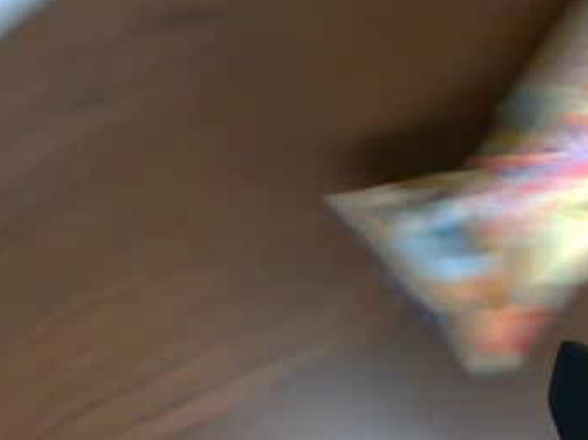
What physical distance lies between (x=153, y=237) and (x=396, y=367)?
198 millimetres

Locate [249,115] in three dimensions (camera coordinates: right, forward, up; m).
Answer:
(-0.033, 0.405, 0.077)

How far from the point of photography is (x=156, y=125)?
1.367ft

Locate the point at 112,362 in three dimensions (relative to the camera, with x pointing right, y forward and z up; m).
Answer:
(-0.140, 0.422, -0.109)

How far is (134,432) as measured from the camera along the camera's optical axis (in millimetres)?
418

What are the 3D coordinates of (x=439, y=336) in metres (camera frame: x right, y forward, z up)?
(0.096, 0.382, -0.077)

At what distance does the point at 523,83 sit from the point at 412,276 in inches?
5.79

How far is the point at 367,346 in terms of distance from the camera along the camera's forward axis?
39.0 centimetres

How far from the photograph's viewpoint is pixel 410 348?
38.5cm

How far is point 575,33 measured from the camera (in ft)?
1.207

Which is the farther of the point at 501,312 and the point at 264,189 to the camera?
the point at 264,189

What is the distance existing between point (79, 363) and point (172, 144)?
18.6 cm

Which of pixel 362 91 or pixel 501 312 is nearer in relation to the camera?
pixel 501 312

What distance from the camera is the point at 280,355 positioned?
1.313ft

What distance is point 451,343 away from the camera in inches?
15.00

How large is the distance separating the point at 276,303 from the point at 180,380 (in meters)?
0.094

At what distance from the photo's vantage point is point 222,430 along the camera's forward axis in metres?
0.407

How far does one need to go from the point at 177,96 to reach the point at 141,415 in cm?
24.3

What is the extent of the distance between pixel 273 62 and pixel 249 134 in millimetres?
55

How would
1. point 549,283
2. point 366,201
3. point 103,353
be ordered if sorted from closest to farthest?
point 549,283, point 366,201, point 103,353

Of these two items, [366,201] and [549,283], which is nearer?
[549,283]

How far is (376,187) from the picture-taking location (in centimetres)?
38.6

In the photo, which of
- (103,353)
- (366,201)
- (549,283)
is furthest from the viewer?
(103,353)
